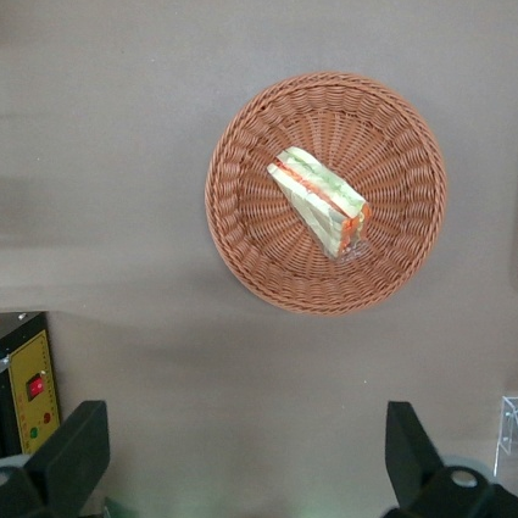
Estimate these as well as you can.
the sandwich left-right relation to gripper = Right.
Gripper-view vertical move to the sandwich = Up.
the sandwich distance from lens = 53 cm.
